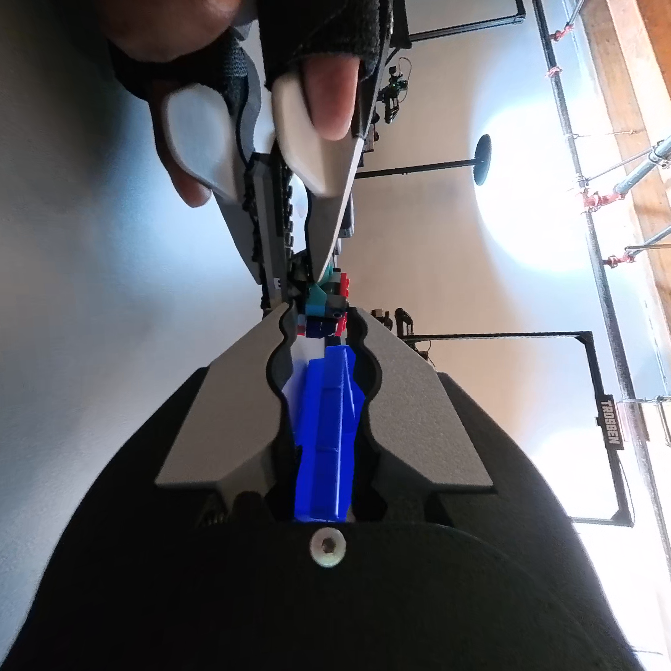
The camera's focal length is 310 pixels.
sensor-to-surface at (149, 50) distance	9 cm
the surface at (528, 81) depth from viewpoint	325 cm
viewer distance to the surface at (377, 253)	310 cm
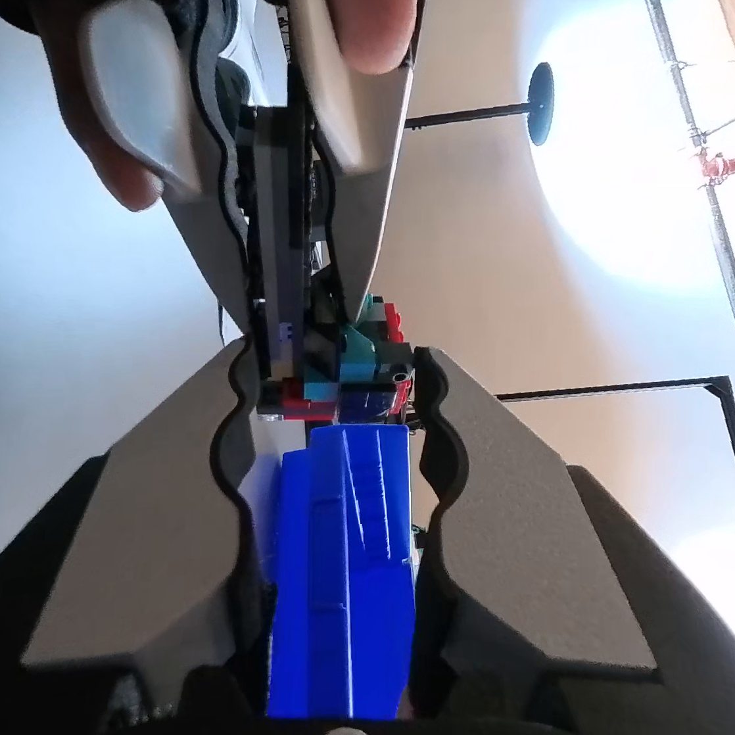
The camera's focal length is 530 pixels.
sensor-to-surface at (730, 549) distance	258 cm
the surface at (537, 238) depth from viewpoint	317 cm
viewer distance to the surface at (560, 167)	329 cm
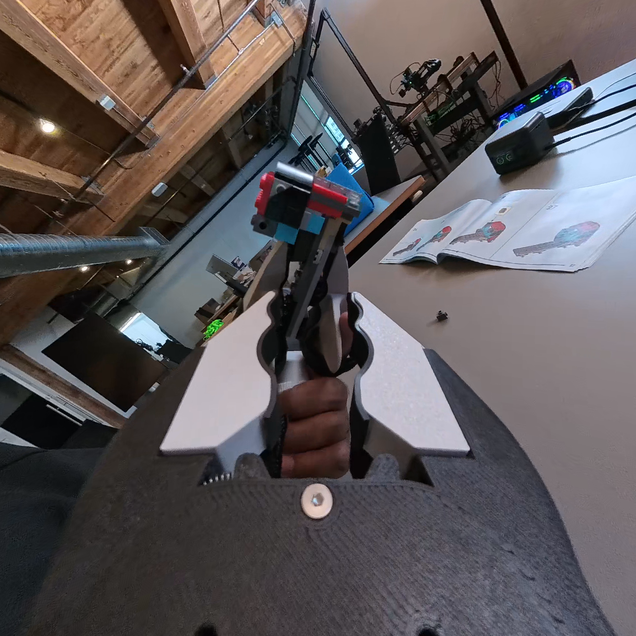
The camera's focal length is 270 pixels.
sensor-to-surface at (292, 407) distance	17 cm
the surface at (387, 58) depth from viewpoint	333 cm
viewer distance to the surface at (476, 317)	28 cm
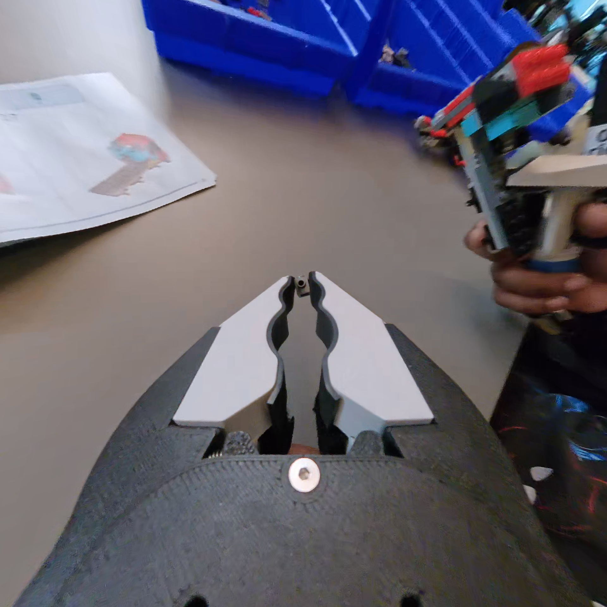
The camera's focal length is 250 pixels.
sensor-to-surface at (340, 584) distance	4 cm
the surface at (238, 64) depth from viewpoint	25 cm
viewer distance to the surface at (180, 222)	18 cm
